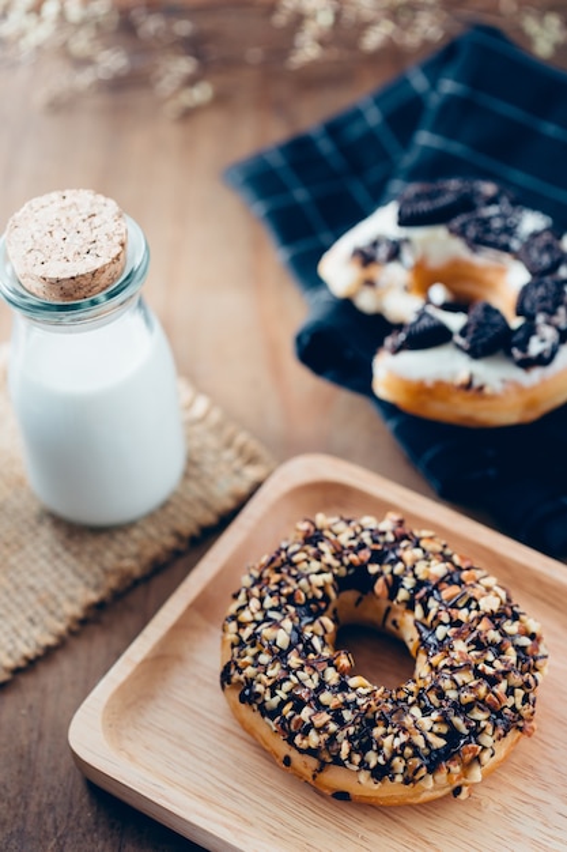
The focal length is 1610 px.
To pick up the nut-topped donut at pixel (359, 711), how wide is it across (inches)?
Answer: 3.3 inches
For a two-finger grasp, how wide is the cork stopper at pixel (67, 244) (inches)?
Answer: 1.4 inches
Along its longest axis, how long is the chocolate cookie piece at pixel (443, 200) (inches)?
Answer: 1.5 inches
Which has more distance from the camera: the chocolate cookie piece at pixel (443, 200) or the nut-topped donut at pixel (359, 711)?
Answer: the chocolate cookie piece
